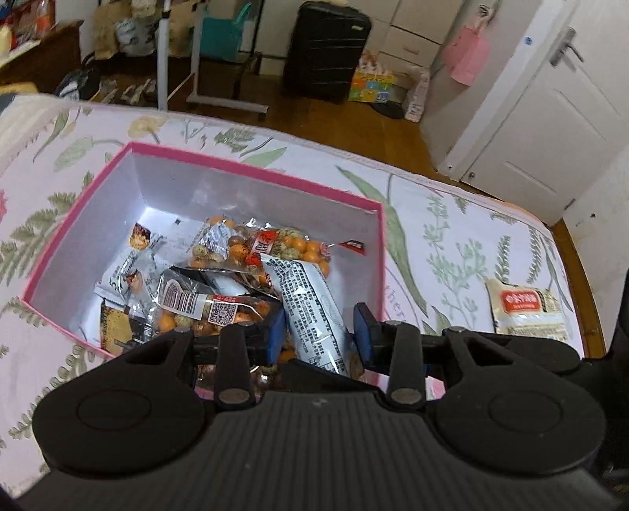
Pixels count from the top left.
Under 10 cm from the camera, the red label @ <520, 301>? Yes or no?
No
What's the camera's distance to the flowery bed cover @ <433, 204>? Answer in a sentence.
I'd estimate 48.9 cm.
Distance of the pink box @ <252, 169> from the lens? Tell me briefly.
Close to 28.4 cm.
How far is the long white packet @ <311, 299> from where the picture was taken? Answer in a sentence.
It's 14.2 cm away.
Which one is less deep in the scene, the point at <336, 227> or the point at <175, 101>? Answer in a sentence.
Pretty sure it's the point at <336, 227>.
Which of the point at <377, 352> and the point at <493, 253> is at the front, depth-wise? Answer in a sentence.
That's the point at <377, 352>.
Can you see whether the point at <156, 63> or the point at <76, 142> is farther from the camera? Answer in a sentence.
It would be the point at <156, 63>.
